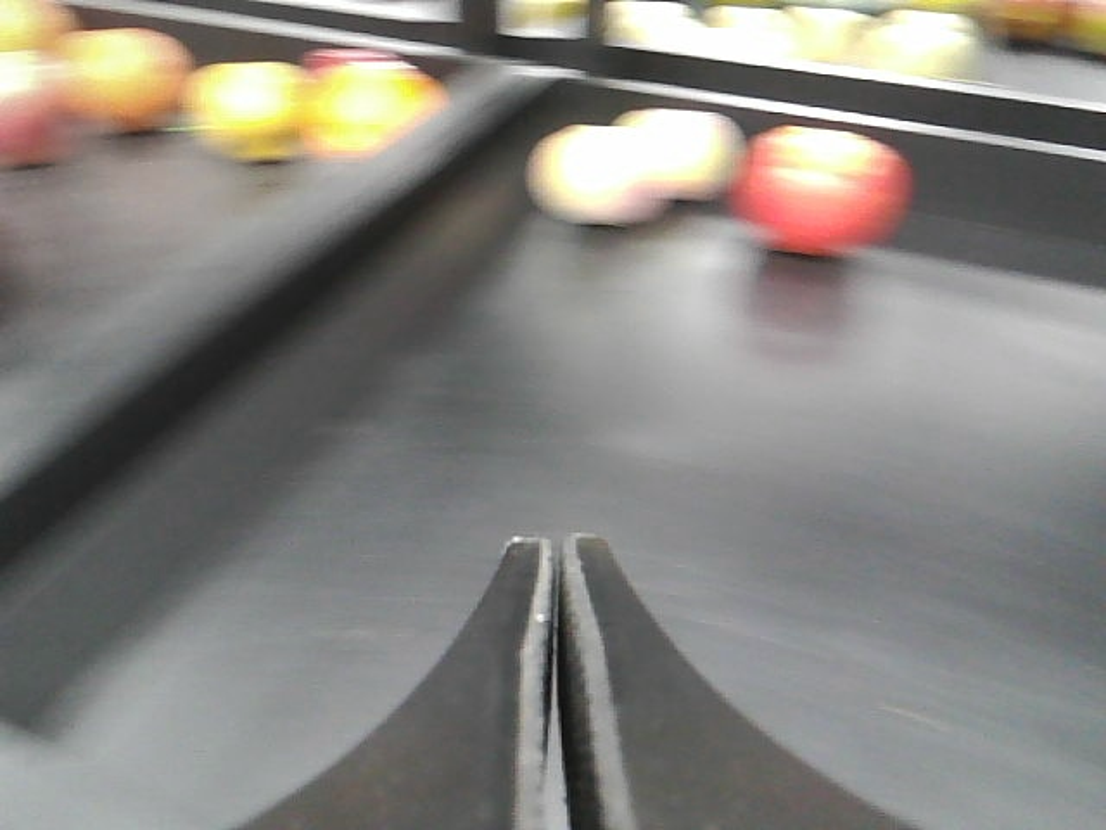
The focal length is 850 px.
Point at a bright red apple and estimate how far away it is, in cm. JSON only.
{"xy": [823, 191], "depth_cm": 62.5}
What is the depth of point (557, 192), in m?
0.708
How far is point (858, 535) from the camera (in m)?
0.435
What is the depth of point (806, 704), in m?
0.354
